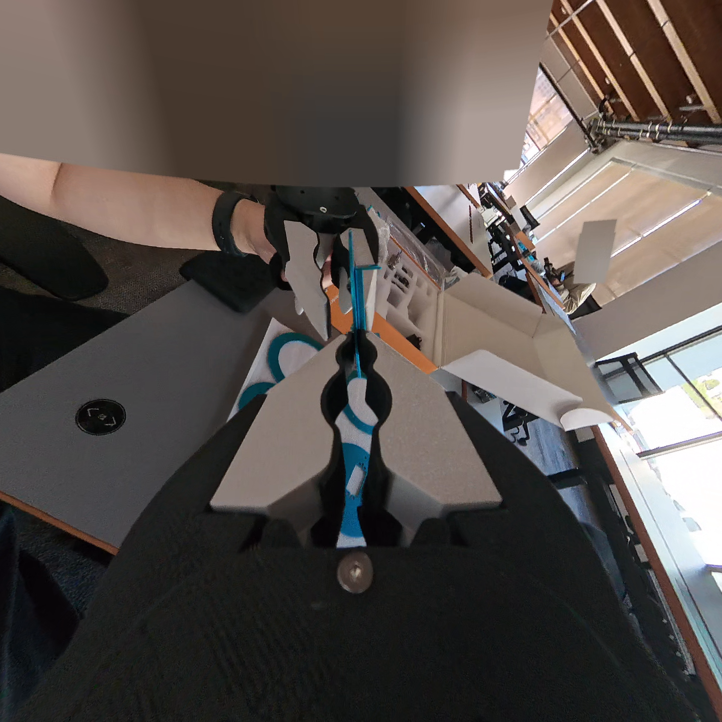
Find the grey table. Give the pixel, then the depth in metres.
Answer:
[156,390], 0.318 metres

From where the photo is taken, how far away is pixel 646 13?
4.241 m

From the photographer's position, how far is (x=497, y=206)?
463.6cm

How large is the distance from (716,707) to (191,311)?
4.613ft

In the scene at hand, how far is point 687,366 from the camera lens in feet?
10.960

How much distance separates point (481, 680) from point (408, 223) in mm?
1694

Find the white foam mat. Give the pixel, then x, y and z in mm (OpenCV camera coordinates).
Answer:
(291, 357), at (-105, -5, 456)

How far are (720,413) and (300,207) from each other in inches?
173.93

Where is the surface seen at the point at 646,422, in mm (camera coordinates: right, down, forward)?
(3134, 679, 3323)

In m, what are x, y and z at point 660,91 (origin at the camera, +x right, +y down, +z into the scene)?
(4.613, -4.145, 4.660)

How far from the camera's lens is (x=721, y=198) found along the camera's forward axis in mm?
4047

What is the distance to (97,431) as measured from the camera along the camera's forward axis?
0.887ft

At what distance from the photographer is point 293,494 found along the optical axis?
2.61 inches

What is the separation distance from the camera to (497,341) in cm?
74.8

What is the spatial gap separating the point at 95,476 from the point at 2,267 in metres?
1.179

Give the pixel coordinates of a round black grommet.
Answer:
(100,416)

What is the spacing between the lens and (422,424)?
0.084m

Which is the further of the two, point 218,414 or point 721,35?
point 721,35

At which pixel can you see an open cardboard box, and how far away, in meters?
[488, 332], 0.763 meters

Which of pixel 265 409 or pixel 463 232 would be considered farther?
pixel 463 232

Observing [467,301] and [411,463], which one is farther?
[467,301]

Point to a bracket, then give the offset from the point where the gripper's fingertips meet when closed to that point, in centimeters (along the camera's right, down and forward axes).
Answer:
[356, 289], offset (-0.1, -2.4, 0.4)
